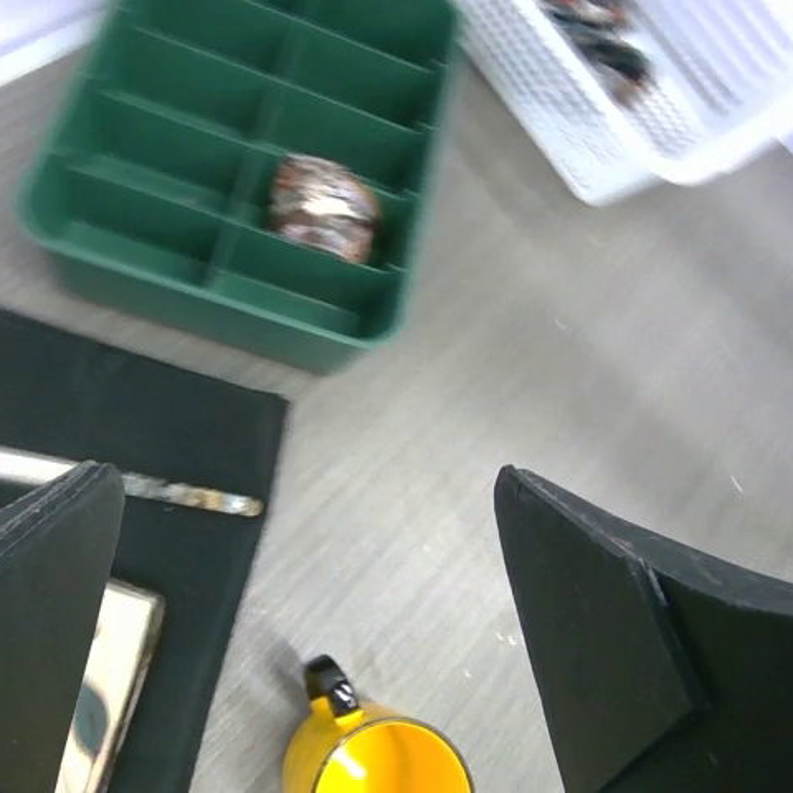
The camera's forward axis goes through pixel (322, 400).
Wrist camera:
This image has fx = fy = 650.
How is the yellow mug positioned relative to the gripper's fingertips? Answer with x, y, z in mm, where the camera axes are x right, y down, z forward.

(18, 146, 174)

